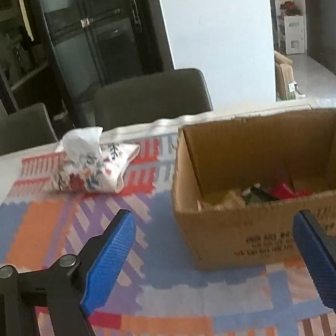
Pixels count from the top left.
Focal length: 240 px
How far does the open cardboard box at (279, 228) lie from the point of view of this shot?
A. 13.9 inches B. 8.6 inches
B. 8.6 inches
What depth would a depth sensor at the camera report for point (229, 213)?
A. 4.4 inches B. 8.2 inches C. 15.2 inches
B. 8.2 inches
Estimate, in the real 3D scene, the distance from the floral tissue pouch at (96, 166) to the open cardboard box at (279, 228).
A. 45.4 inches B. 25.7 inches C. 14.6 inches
C. 14.6 inches
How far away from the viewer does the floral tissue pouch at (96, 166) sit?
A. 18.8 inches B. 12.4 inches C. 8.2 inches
A. 18.8 inches
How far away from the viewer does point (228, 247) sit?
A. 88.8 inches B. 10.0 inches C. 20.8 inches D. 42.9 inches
B. 10.0 inches
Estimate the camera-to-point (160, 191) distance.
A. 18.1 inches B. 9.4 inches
A. 18.1 inches
